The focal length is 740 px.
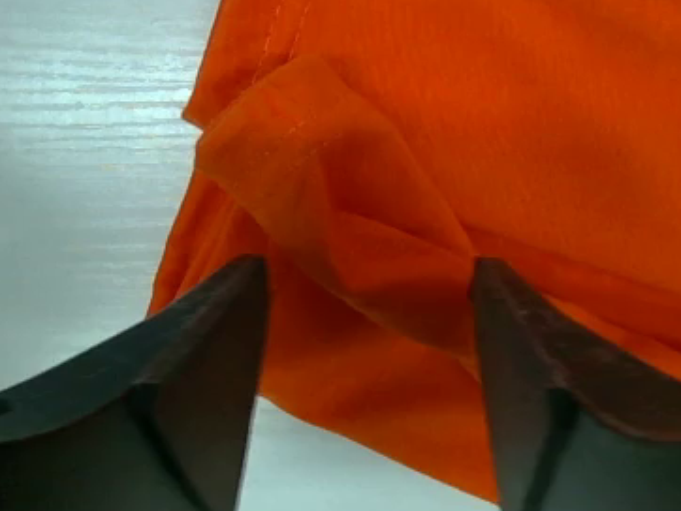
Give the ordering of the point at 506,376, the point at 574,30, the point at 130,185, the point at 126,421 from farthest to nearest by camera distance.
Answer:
the point at 130,185
the point at 574,30
the point at 506,376
the point at 126,421

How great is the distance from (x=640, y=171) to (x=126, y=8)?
12.9cm

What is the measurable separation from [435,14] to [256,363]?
0.293 feet

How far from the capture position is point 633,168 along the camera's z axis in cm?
17.0

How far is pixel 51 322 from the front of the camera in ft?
0.65

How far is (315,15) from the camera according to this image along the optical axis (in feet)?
0.55

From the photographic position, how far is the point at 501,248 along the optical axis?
17.9 cm

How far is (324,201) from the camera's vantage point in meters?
0.16

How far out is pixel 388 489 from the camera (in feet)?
0.66

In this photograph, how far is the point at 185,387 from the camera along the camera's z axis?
9.6cm

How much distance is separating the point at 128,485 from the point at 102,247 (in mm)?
122

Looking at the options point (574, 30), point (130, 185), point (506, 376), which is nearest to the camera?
point (506, 376)

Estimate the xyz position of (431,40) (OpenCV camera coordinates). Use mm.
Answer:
(22, -51, 169)

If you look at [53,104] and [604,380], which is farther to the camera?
[53,104]

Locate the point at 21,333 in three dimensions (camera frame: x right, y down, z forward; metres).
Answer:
(-0.082, 0.020, 0.198)

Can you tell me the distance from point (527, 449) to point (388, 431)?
0.11m

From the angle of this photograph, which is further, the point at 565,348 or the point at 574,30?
the point at 574,30

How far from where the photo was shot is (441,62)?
0.17m

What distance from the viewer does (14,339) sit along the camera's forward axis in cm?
19.8

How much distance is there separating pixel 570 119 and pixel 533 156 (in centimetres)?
1.3

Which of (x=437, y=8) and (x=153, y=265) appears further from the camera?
(x=153, y=265)

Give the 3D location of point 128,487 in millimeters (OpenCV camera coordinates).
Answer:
(-21, 23, 77)

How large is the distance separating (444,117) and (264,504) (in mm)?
113
